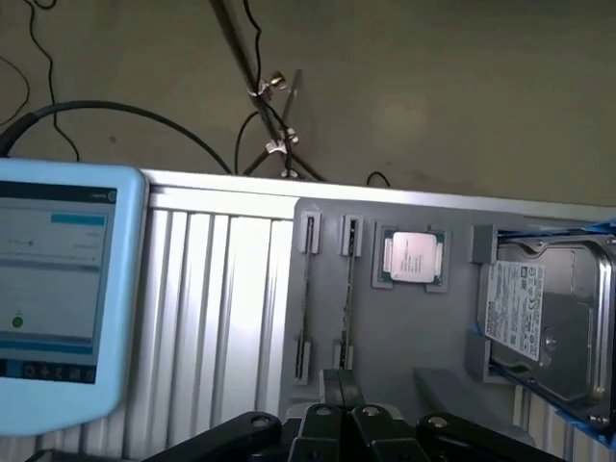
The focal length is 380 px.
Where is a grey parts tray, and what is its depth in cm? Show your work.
Location: (407, 326)
Opposite edges: (413, 418), (430, 207)
Size in pixels = sqrt((430 - 413)**2 + (418 - 207)**2) = 212 px
Actual size ~ 18.6 cm
Depth = focal length * actual size / size in pixels = 380 * 18.6 / 212 = 33.3 cm
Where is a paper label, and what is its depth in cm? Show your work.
Location: (514, 305)
Opposite edges: (511, 347), (518, 263)
Size in pixels = sqrt((518 - 511)**2 + (347 - 263)**2) = 84 px
Actual size ~ 6.0 cm
Depth = focal length * actual size / size in pixels = 380 * 6.0 / 84 = 27.1 cm
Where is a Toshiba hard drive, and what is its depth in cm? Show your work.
Location: (546, 313)
Opposite edges: (547, 238), (547, 399)
Size in pixels = 399 - 238 = 161 px
Actual size ~ 10.0 cm
Depth = focal length * actual size / size in pixels = 380 * 10.0 / 161 = 23.6 cm
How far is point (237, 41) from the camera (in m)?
0.39
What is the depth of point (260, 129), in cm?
118.7
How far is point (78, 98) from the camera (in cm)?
121.0
